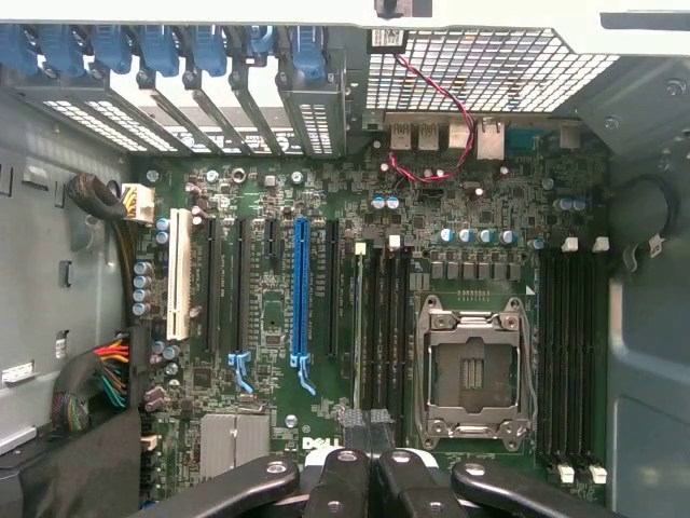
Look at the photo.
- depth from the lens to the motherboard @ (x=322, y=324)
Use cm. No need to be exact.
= 29
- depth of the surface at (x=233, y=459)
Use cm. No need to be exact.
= 28
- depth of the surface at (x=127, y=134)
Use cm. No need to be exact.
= 25
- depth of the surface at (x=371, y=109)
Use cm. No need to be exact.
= 26
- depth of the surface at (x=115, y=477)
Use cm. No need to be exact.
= 24
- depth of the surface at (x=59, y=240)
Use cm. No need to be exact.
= 23
